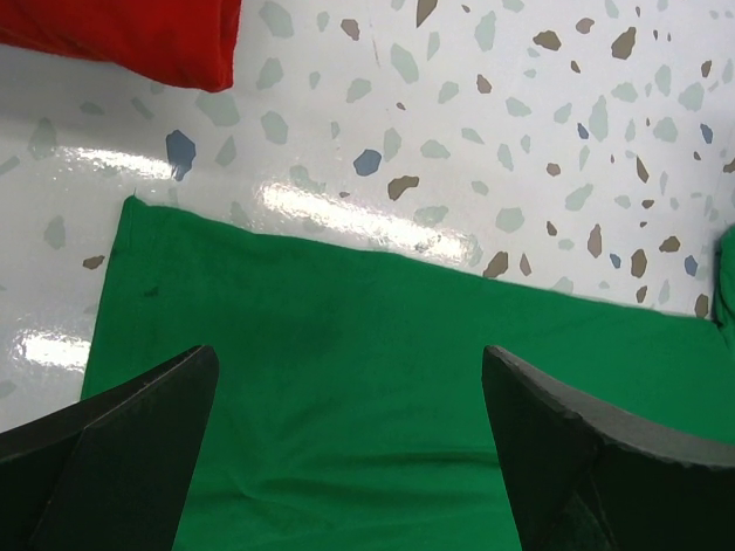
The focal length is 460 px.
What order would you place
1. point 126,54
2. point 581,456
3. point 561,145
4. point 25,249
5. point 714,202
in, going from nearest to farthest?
1. point 581,456
2. point 126,54
3. point 25,249
4. point 561,145
5. point 714,202

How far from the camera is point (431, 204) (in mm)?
246

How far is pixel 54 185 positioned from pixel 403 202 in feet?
0.518

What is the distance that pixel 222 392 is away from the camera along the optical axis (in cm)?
21.7

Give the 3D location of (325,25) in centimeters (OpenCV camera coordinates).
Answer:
(-2.0, -12.1, 22.1)

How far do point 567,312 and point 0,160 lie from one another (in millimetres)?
295

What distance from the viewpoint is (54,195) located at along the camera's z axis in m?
0.190

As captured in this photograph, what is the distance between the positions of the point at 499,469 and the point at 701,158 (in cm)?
25.1

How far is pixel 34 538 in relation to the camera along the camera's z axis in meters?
0.068

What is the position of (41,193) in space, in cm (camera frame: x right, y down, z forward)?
(-13.5, -3.4, 18.9)

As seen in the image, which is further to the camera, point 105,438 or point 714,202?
point 714,202

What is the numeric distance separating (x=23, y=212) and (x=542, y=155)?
0.855 ft

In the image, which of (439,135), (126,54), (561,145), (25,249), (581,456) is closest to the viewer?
(581,456)

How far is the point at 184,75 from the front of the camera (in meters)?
0.126

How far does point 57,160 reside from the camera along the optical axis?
0.623 feet

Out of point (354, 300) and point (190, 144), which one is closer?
point (190, 144)

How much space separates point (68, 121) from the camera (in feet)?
0.623

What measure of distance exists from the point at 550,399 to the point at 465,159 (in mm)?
179

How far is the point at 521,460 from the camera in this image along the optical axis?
11.1 centimetres

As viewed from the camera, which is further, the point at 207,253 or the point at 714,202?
the point at 714,202

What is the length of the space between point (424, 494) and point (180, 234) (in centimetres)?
18.7

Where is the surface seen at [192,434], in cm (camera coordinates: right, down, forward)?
(-4.9, 4.5, 12.8)

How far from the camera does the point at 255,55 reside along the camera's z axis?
0.212m
